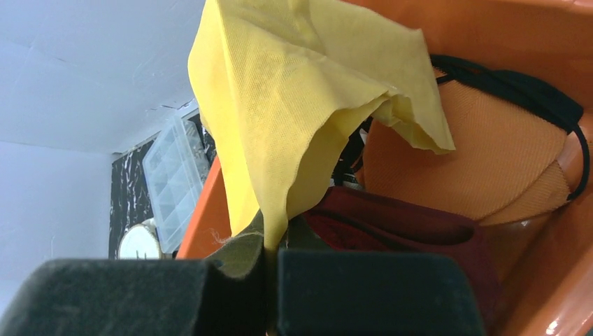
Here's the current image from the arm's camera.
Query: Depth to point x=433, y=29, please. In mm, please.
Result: 218 mm
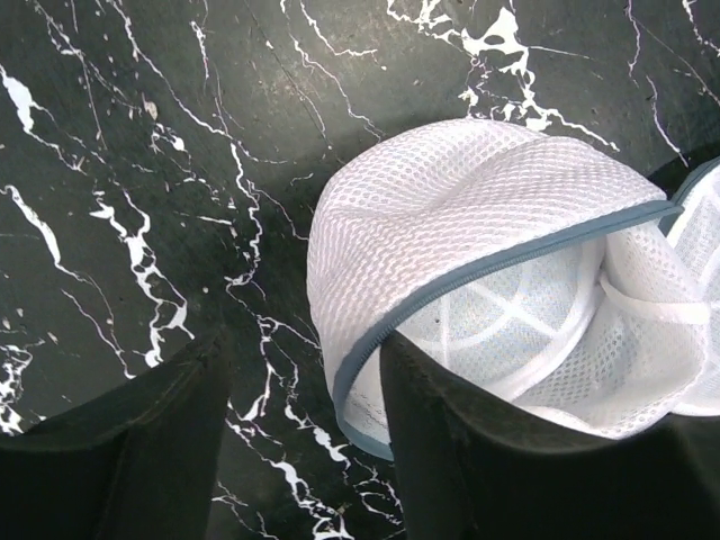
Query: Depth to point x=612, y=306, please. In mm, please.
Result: 260 mm
